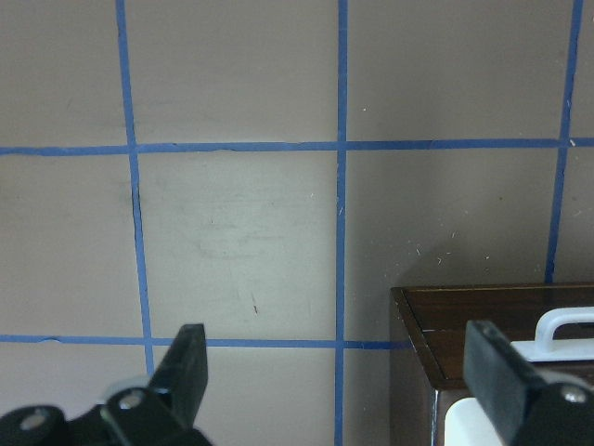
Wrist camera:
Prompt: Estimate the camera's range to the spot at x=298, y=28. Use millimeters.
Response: 459 millimeters

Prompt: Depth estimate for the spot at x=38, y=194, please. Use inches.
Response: 20 inches

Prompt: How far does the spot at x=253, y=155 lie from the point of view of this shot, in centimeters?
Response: 49 centimeters

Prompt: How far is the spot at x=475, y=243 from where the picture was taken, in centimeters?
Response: 49 centimeters

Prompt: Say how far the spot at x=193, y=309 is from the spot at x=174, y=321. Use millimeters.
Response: 29 millimeters

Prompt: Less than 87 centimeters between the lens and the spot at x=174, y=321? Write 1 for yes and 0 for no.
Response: 1

